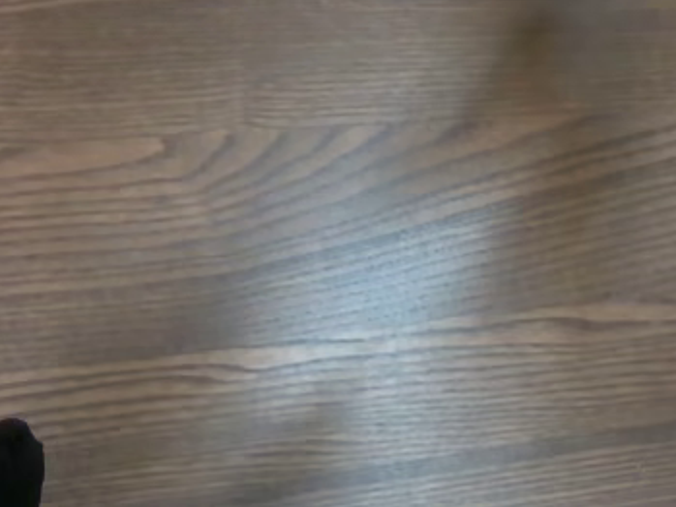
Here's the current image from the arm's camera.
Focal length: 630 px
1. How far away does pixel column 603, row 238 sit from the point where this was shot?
Roughly 37.5 cm.
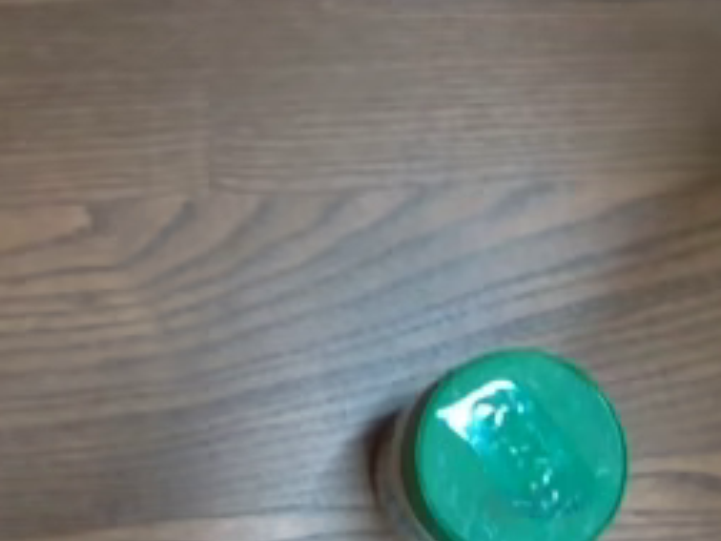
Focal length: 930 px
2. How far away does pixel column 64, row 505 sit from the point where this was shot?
Roughly 33.1 cm.
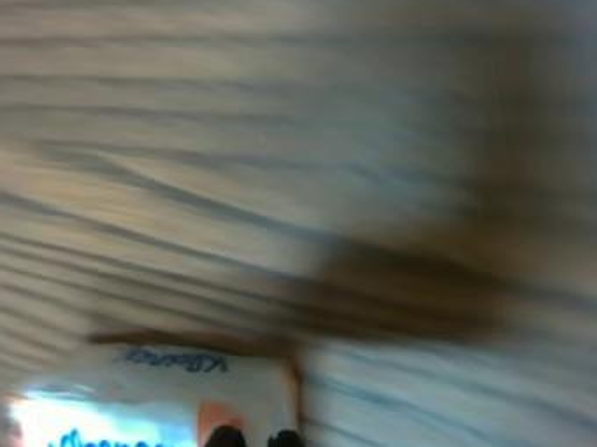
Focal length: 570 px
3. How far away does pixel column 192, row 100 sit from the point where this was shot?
Roughly 10.9 cm.
